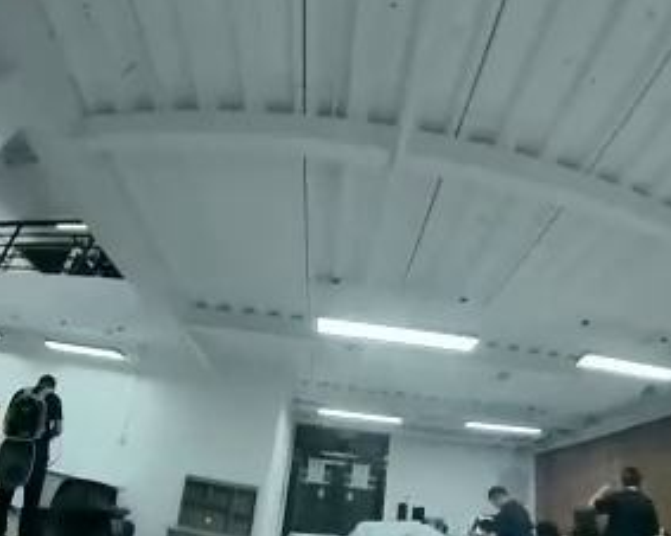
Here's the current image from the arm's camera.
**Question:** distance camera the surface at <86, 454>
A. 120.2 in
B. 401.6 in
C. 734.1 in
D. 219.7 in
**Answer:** A

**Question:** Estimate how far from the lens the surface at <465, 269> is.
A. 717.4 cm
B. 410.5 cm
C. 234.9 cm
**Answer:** C

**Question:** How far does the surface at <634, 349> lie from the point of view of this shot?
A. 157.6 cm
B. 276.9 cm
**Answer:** B

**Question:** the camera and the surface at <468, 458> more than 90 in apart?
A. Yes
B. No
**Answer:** A

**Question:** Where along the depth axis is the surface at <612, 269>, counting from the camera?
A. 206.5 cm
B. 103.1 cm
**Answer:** A

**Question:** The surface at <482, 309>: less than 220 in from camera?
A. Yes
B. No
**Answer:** A

